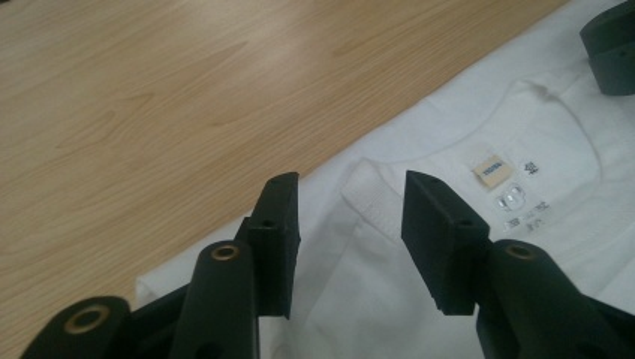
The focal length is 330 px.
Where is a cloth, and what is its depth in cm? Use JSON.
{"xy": [542, 121], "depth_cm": 17.0}
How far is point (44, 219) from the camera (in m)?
0.16
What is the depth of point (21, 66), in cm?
22.5
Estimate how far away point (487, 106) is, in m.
0.17
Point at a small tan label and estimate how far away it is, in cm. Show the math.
Location: (493, 171)
Opposite edges: (485, 161), (502, 182)
Size in the image = sqrt((502 - 485)^2 + (182 - 161)^2) = 27 px
True size: about 1.3 cm
Distance = focal length * true size / size in the image = 330 * 1.3 / 27 = 15.9 cm
